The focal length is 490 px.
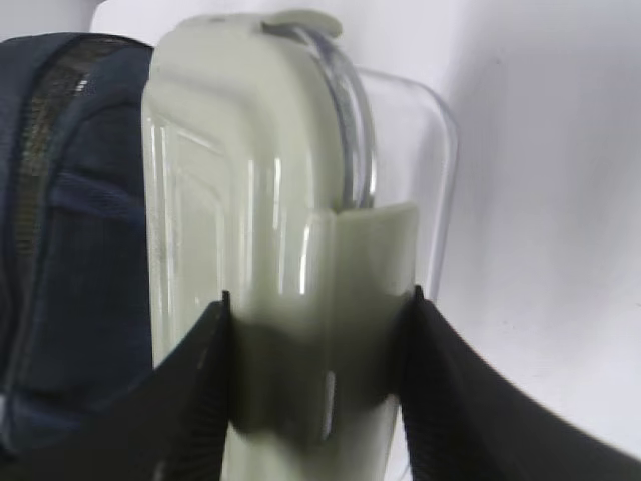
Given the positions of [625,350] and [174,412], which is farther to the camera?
[625,350]

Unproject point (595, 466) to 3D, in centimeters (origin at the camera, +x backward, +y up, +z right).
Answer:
(-5.8, -2.9, 3.2)

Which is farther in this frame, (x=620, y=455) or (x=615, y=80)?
(x=615, y=80)

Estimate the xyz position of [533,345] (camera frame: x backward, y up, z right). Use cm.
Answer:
(-24.2, -6.0, 10.3)

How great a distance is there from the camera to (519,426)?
2.68 inches

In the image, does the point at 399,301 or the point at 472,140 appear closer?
the point at 399,301

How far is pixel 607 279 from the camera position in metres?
0.223

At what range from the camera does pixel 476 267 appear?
0.881 feet

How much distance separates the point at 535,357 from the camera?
0.241 m

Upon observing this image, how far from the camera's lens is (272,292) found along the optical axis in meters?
0.100

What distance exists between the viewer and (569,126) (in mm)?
244

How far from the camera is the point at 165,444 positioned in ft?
0.208

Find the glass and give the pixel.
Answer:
[261, 180]

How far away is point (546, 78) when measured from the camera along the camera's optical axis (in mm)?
255

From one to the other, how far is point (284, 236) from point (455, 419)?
4.6 cm

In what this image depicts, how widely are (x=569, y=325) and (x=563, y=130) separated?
95 mm

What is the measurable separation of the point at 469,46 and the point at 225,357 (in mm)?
256

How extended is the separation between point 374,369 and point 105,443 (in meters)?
0.059
